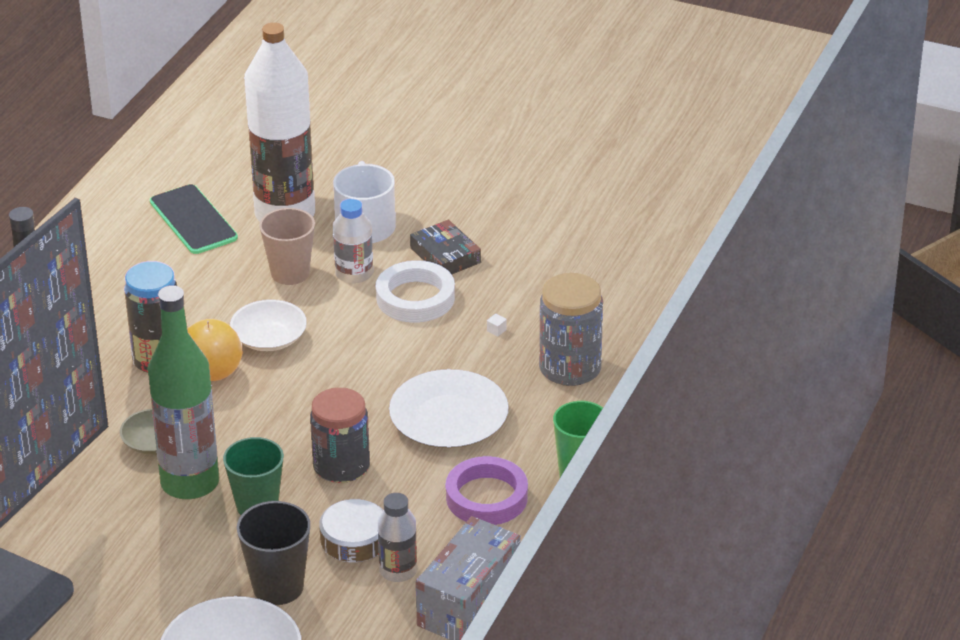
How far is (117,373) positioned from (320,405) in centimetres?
36.2

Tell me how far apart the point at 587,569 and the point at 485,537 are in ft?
0.59

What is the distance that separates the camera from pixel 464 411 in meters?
3.43

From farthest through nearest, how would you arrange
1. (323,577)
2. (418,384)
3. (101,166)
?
1. (101,166)
2. (418,384)
3. (323,577)

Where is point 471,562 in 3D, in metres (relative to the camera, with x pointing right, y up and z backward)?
(-0.010, -0.288, -3.105)

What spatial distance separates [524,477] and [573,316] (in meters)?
0.24

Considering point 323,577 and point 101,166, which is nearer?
point 323,577

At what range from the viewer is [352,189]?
12.359ft

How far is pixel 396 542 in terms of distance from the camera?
314.7cm

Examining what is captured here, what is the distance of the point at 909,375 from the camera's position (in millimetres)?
4585

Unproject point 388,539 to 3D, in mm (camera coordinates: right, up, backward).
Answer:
(-110, -264, -3147)

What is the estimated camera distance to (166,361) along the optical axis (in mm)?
3186

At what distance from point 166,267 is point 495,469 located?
1.708 feet

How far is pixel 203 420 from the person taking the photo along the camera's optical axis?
10.637ft

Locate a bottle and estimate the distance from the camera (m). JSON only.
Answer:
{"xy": [397, 539], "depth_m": 3.144}

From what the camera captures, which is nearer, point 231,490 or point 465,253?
point 231,490

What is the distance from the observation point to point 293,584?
314.1 cm

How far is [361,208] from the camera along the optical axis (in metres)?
3.60
